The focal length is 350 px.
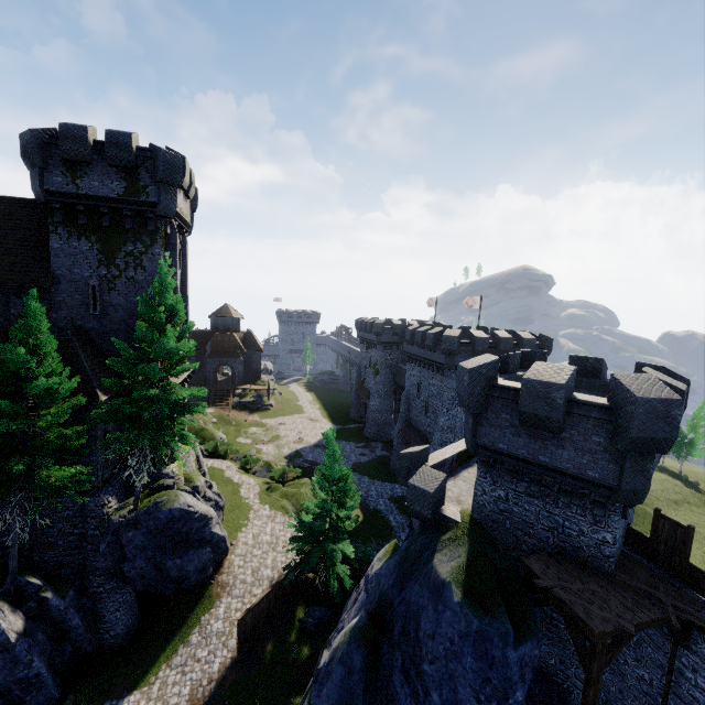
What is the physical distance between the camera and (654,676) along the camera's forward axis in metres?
11.6

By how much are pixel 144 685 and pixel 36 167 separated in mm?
27667

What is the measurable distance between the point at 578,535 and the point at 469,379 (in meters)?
6.53

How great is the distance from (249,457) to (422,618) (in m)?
27.0

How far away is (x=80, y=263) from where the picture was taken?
69.2 feet

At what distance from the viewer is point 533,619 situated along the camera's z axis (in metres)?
11.7

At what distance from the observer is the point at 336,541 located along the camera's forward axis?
69.8 ft

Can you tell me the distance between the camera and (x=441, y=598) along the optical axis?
13.1 meters

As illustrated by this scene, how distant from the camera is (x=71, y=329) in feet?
68.5

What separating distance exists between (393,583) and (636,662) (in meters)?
8.78

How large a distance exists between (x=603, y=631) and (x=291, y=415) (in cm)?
5263

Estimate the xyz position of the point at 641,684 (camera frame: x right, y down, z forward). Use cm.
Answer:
(984, 1130, 1199)

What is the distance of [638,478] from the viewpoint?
10.9m

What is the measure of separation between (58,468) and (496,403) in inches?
837

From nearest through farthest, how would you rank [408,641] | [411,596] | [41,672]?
[408,641] < [411,596] < [41,672]

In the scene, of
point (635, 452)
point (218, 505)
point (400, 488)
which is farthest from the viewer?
point (400, 488)

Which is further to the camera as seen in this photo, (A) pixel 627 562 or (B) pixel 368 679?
(B) pixel 368 679

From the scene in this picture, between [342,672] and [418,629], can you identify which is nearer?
[418,629]

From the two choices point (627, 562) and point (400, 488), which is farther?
point (400, 488)

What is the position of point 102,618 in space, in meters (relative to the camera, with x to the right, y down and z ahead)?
(-13.70, 14.61, 19.36)

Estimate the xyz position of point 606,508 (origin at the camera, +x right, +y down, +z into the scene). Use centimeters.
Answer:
(851, 522, 1181)

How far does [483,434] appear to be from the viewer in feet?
46.7

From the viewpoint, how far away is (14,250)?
20797 millimetres
